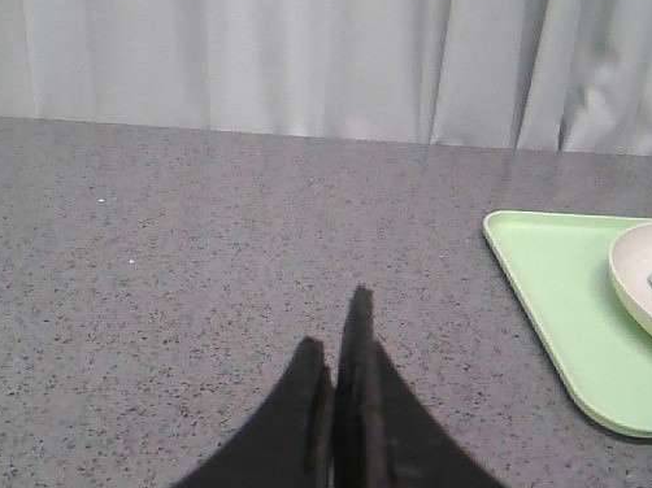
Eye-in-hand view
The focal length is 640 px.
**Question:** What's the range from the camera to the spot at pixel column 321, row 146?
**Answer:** approx. 725 millimetres

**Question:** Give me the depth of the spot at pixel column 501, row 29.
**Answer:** approx. 694 millimetres

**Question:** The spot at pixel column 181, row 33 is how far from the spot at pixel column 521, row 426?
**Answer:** approx. 525 millimetres

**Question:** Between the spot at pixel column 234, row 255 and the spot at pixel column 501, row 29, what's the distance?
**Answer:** approx. 405 millimetres

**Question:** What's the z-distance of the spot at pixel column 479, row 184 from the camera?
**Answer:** approx. 674 millimetres

